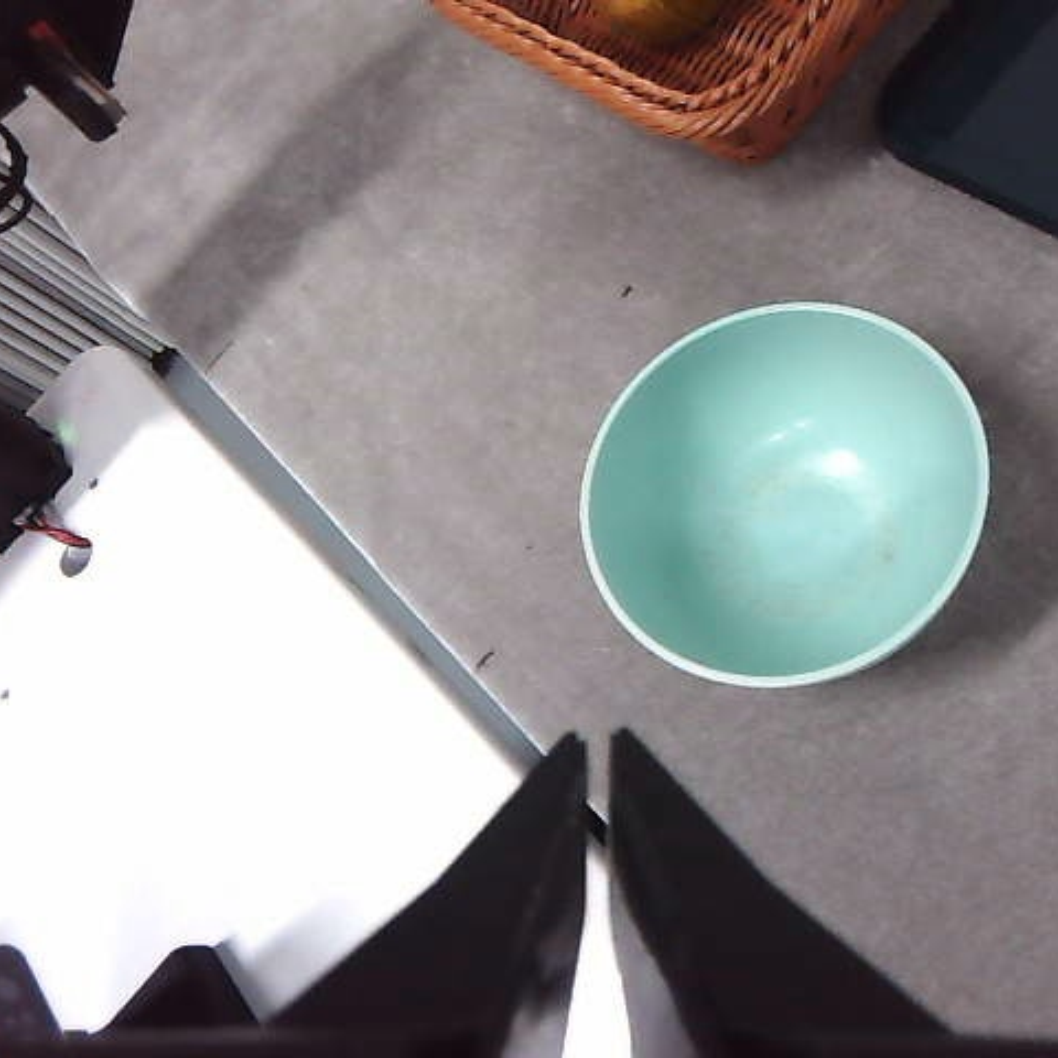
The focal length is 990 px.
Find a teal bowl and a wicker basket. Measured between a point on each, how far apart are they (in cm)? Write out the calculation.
Teal bowl: pixel (783, 494), depth: about 34.3 cm
Wicker basket: pixel (735, 89), depth: about 33.5 cm
Offset across the image: about 13.7 cm
Depth offset = 34.3 - 33.5 = 0.8 cm
Straight-line distance = sqrt(offset across the image^2 + depth offset^2) = sqrt(13.7^2 + 0.8^2) = 13.7 cm
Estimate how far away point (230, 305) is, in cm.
48.6
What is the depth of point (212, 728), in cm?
40.5
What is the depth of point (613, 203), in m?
0.417
